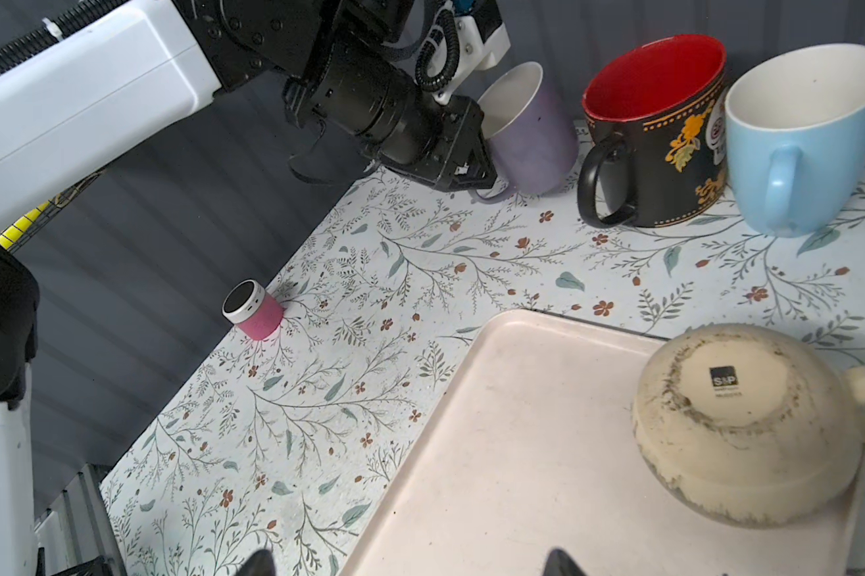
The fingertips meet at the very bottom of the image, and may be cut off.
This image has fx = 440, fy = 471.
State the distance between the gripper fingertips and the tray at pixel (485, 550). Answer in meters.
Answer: 0.250 m
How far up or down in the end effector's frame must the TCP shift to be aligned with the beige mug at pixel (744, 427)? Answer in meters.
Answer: Down by 0.045 m
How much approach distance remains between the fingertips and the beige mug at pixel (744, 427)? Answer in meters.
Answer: 0.103 m
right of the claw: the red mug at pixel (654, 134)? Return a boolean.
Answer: True
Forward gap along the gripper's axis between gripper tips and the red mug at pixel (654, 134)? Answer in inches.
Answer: 12.0 in
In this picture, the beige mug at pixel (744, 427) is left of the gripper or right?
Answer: Right
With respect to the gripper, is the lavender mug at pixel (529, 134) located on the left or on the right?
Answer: Right
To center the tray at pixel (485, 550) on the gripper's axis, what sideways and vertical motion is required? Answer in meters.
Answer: Right by 0.050 m and down by 0.190 m
